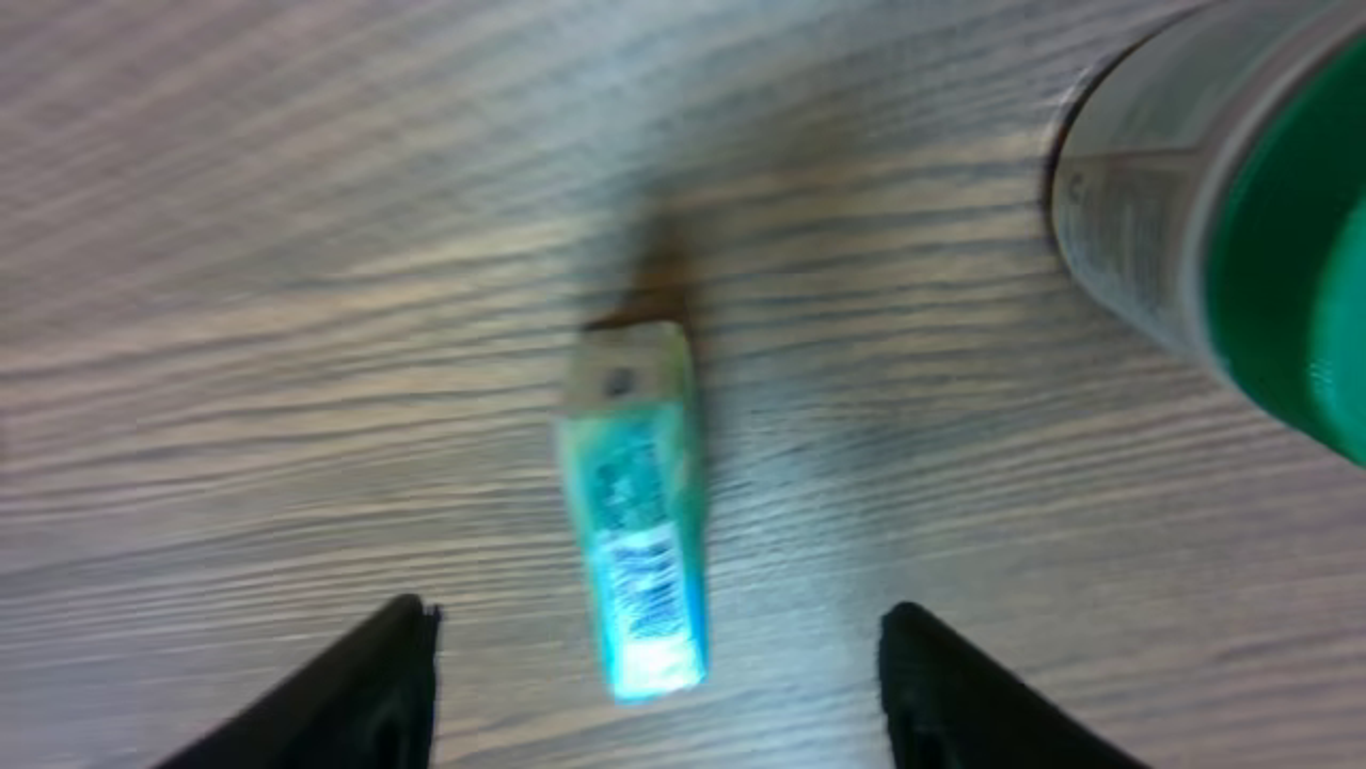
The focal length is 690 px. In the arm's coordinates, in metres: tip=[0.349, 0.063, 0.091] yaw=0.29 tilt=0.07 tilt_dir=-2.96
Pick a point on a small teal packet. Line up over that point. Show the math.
Small teal packet: at (628, 436)
Where the gripper would land: (694, 450)
Gap right in the image ~ -0.013 m
Gap up in the image ~ 0.006 m
Image right, in the arm's axes = (cos(yaw), sin(yaw)) = (cos(0.29), sin(0.29)) = (0.958, 0.286)
Image up, in the arm's axes = (-sin(yaw), cos(yaw)) = (-0.286, 0.958)
Move = gap right * image right + gap up * image up = -0.013 * (0.958, 0.286) + 0.006 * (-0.286, 0.958) = (-0.014, 0.002) m
Goal = tip + move = (0.349, 0.063) + (-0.014, 0.002) = (0.335, 0.065) m
Distance to move = sqrt((-0.014)**2 + 0.002**2) = 0.014 m
Lined up before the move (within 0.02 m)? 0.014 < 0.02, so yes
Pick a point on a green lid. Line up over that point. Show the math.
Green lid: at (1288, 246)
Where the gripper would land: (694, 450)
Gap right in the image ~ 0.077 m
Gap up in the image ~ 0.051 m
Image right, in the arm's axes = (cos(yaw), sin(yaw)) = (cos(0.29), sin(0.29)) = (0.958, 0.286)
Image up, in the arm's axes = (-sin(yaw), cos(yaw)) = (-0.286, 0.958)
Move = gap right * image right + gap up * image up = 0.077 * (0.958, 0.286) + 0.051 * (-0.286, 0.958) = (0.059, 0.071) m
Goal = tip + move = (0.349, 0.063) + (0.059, 0.071) = (0.408, 0.134) m
Distance to move = sqrt(0.059**2 + 0.071**2) = 0.092 m
Lined up before the move (within 0.02 m)? 0.092 >= 0.02, so no
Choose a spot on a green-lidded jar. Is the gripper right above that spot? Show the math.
Green-lidded jar: at (1211, 159)
Where the gripper would land: (694, 450)
Gap right in the image ~ 0.076 m
Gap up in the image ~ 0.060 m
Image right, in the arm's axes = (cos(yaw), sin(yaw)) = (cos(0.29), sin(0.29)) = (0.958, 0.286)
Image up, in the arm's axes = (-sin(yaw), cos(yaw)) = (-0.286, 0.958)
Move = gap right * image right + gap up * image up = 0.076 * (0.958, 0.286) + 0.060 * (-0.286, 0.958) = (0.056, 0.079) m
Goal = tip + move = (0.349, 0.063) + (0.056, 0.079) = (0.405, 0.142) m
Distance to move = sqrt(0.056**2 + 0.079**2) = 0.097 m
Lined up (within 0.02 m)? 0.097 >= 0.02, so no
